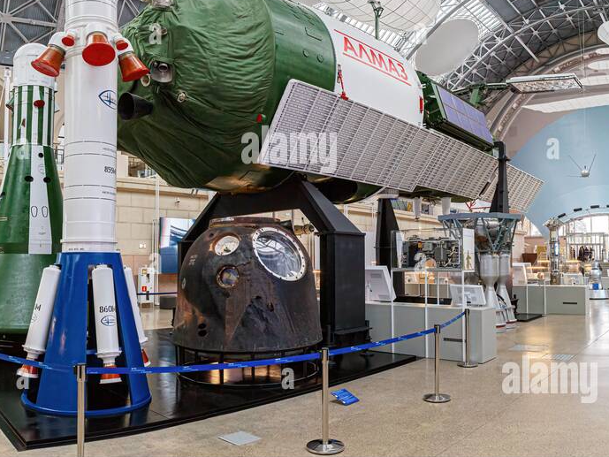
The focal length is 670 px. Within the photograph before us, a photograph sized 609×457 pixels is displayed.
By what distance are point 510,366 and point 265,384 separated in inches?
143

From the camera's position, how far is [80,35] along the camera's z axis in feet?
21.1

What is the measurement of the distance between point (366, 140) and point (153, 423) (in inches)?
206

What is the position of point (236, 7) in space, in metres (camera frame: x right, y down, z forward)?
(-0.84, -2.71, 8.03)

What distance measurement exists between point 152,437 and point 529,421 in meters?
3.38

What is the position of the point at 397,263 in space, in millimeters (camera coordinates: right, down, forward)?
(1908, 718, 13845)

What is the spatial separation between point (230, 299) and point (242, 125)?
6.89 feet

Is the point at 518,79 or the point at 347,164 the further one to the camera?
the point at 518,79

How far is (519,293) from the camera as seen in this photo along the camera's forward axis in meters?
18.9

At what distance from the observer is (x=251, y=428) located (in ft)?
19.4

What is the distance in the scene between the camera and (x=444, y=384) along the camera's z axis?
316 inches

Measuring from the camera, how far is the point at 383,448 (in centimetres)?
534

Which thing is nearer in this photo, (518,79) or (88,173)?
(88,173)

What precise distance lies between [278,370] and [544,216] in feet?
146

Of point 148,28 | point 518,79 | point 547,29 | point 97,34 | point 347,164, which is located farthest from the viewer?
point 547,29

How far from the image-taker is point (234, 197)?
32.8 feet

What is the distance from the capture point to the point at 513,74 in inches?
1945

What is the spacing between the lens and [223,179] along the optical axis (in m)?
9.11

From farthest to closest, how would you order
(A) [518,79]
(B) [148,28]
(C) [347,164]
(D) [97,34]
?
(A) [518,79]
(C) [347,164]
(B) [148,28]
(D) [97,34]

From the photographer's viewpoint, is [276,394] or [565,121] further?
[565,121]

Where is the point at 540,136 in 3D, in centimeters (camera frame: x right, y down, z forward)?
(1732, -678, 4908)

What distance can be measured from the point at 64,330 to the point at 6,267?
11.3ft

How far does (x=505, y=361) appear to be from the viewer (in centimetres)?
985
